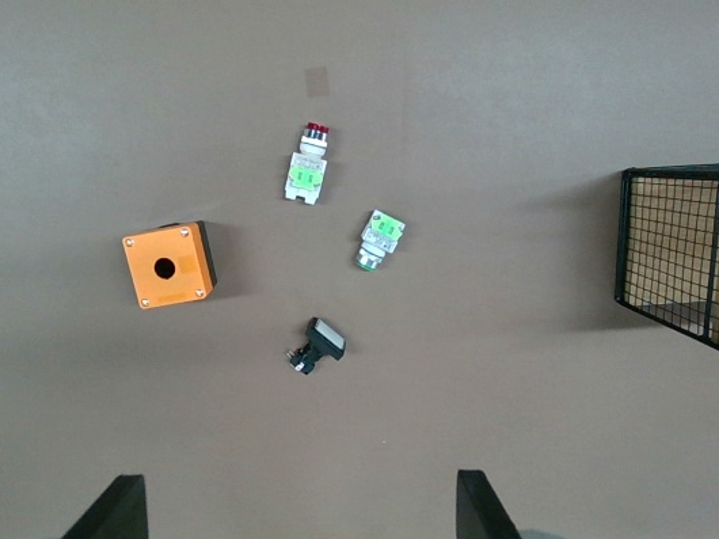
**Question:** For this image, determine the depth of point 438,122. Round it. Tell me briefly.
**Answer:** The distance from the camera to point 438,122 is 58 cm.

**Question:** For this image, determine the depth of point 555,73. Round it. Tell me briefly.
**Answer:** The distance from the camera to point 555,73 is 58 cm.

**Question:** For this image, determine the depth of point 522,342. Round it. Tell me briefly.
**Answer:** The distance from the camera to point 522,342 is 64 cm.

